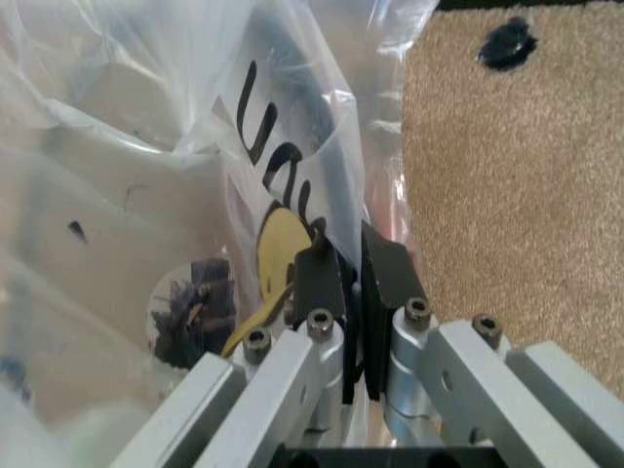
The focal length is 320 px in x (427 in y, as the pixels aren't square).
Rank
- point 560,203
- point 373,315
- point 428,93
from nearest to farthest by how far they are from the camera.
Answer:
point 373,315 < point 560,203 < point 428,93

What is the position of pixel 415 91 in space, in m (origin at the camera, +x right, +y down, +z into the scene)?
(0.138, -0.140, 0.407)

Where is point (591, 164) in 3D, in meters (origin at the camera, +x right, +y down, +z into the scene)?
(0.298, -0.057, 0.331)

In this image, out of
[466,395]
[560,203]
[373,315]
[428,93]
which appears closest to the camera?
[466,395]

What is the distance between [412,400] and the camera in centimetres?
9.0

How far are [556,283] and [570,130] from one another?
0.128 m

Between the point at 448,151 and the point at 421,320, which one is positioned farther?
the point at 448,151

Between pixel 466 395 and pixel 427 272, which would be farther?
pixel 427 272

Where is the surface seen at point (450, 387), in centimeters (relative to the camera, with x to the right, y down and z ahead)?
(3.4, 2.7, 7.5)

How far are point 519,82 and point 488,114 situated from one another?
4.2 centimetres

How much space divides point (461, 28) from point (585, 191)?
0.659ft

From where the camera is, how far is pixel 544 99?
1.167 ft

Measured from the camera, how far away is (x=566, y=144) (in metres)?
0.341

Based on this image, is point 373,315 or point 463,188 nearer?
point 373,315

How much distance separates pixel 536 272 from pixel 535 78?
0.169m

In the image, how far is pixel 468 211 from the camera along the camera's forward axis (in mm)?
364

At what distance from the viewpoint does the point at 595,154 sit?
33.1cm

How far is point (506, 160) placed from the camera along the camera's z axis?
14.13 inches

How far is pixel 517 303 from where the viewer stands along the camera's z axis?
0.333m

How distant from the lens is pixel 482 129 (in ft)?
1.225

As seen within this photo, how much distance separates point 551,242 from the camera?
331mm

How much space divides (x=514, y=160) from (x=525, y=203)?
0.039 metres

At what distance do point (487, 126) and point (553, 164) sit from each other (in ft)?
0.244
